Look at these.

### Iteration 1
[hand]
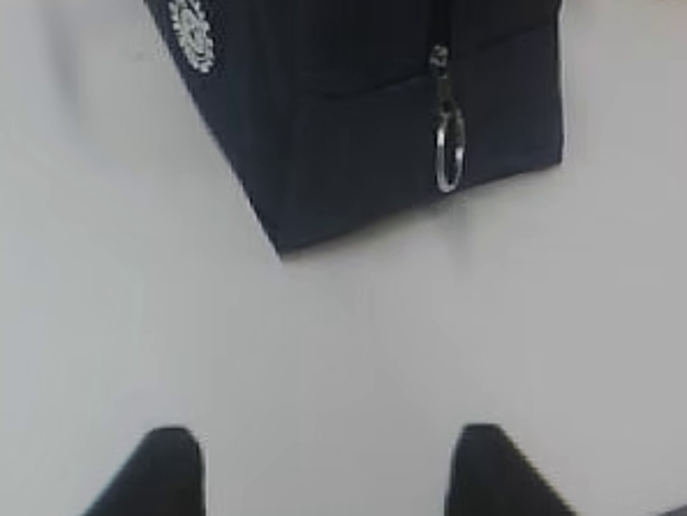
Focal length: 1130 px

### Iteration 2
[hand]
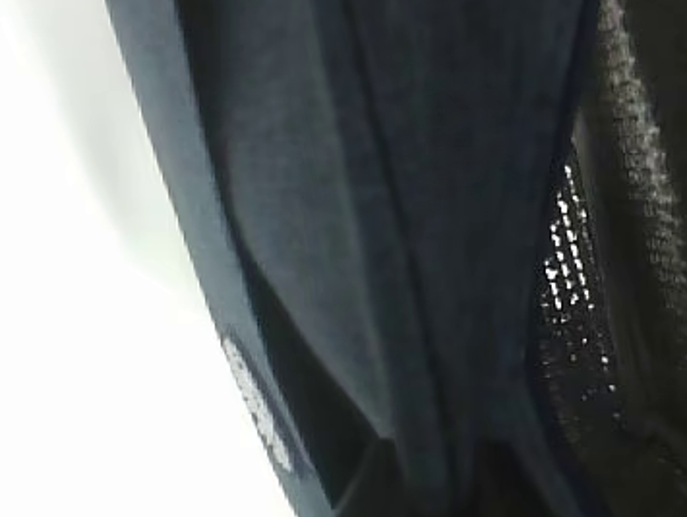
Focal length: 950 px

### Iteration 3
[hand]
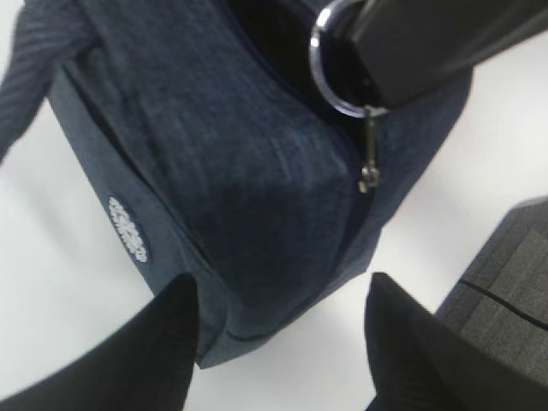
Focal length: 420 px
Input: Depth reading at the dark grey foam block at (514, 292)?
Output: 43.5 inches.
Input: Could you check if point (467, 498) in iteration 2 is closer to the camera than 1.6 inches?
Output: No.
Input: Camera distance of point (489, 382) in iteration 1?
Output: 16.6 inches.
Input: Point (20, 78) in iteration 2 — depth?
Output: 12.5 inches.
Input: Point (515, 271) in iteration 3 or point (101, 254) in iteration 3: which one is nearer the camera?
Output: Point (101, 254) in iteration 3.
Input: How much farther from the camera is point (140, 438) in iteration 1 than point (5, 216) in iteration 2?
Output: 3.5 inches.
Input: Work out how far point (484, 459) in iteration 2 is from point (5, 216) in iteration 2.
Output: 10.0 inches.
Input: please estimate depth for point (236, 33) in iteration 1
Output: 16.2 inches.
